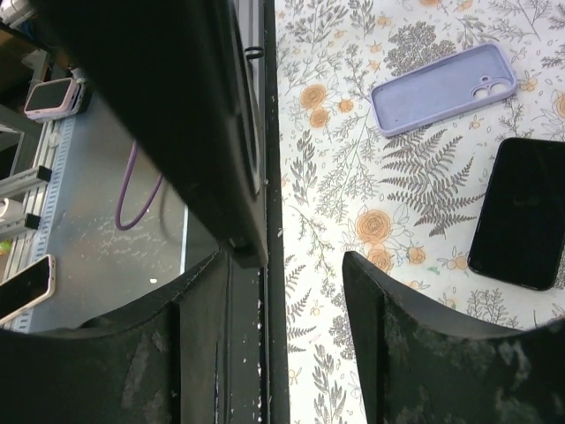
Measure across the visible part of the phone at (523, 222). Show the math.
Physical size ≈ 14.7 cm
Edges: (508, 282), (544, 140)
Apparent size = √((544 − 508)² + (282 − 140)²) = 146 px
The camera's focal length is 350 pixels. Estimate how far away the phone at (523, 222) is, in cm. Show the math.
Distance from the camera = focal length × physical size ÷ apparent size = 350 × 14.7 ÷ 146 = 35.2 cm
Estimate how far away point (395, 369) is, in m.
0.079
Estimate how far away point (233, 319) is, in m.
0.433
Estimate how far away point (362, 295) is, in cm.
11.2
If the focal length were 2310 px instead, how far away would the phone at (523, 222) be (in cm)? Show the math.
Distance from the camera = focal length × physical size ÷ apparent size = 2310 × 14.7 ÷ 146 = 232.6 cm
